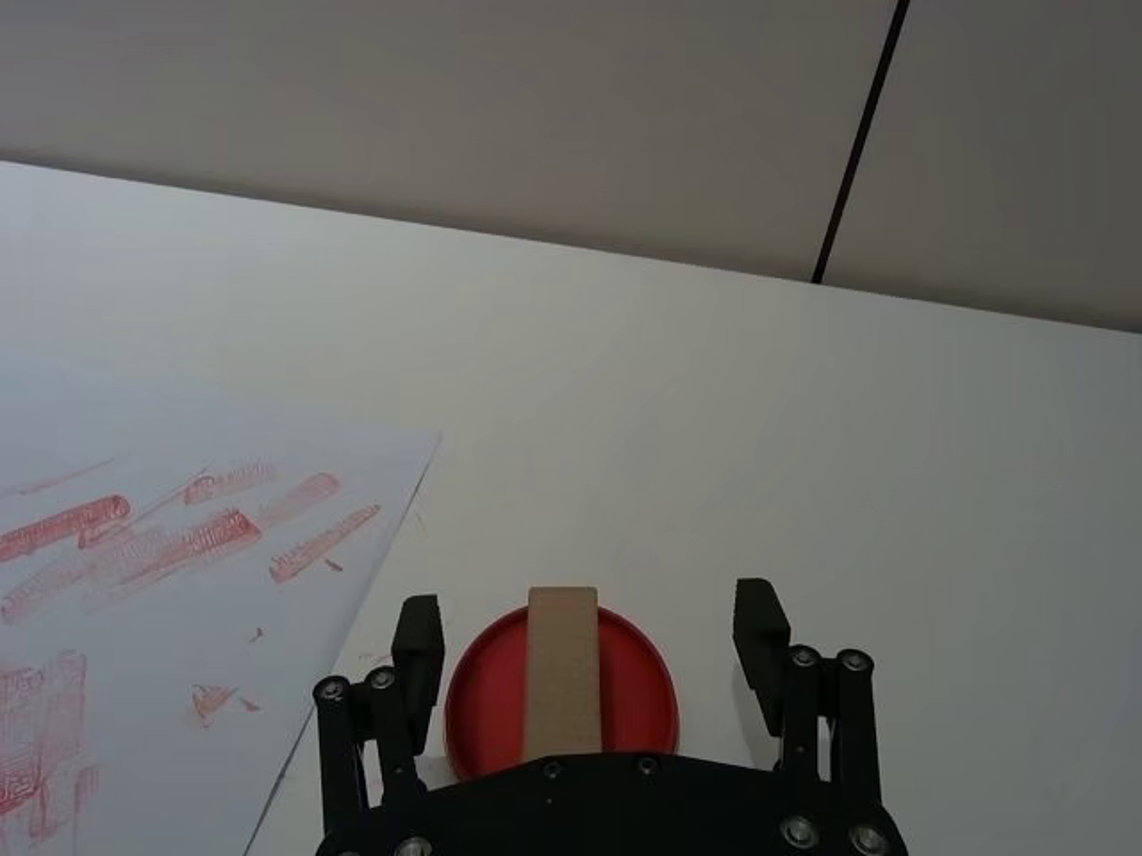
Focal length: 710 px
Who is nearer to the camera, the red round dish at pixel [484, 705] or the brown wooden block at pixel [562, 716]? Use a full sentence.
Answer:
Comparing how far the red round dish at pixel [484, 705] and the brown wooden block at pixel [562, 716] are from the camera, the nearer is the brown wooden block.
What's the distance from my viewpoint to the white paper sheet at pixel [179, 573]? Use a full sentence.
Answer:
The white paper sheet at pixel [179, 573] sits 23.5 cm from the camera.
